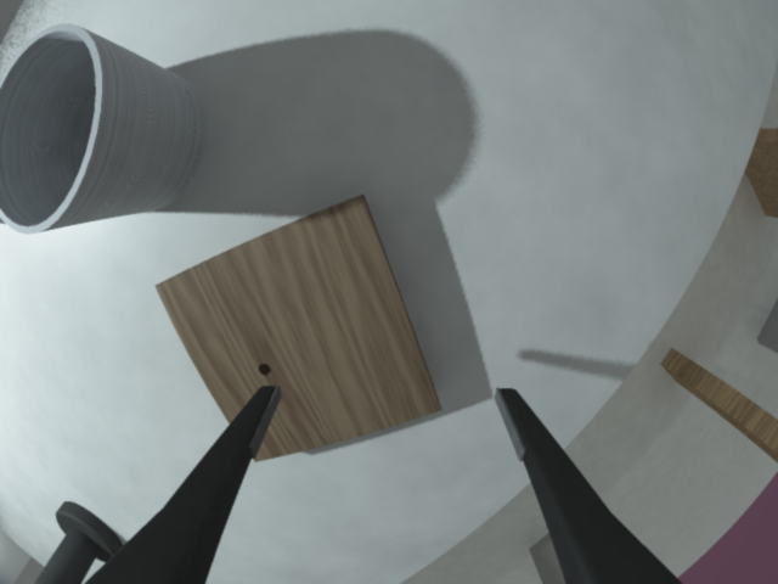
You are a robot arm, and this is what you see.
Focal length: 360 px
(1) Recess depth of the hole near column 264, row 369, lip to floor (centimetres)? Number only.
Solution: 0.5
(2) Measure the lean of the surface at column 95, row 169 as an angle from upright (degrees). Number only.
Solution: 0
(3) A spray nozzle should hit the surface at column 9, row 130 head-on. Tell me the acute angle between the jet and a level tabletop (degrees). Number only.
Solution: 0
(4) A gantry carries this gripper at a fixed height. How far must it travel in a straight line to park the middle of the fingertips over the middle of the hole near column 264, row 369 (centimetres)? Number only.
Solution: 6.3
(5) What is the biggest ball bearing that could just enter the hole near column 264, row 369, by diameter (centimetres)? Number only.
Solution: 0.7
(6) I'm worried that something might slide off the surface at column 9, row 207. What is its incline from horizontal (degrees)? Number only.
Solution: 89
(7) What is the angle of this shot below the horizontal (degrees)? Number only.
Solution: 74
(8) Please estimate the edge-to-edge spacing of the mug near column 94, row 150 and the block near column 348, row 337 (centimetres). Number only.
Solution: 3.8
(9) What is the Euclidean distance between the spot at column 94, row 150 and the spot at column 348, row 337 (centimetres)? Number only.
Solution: 13.5
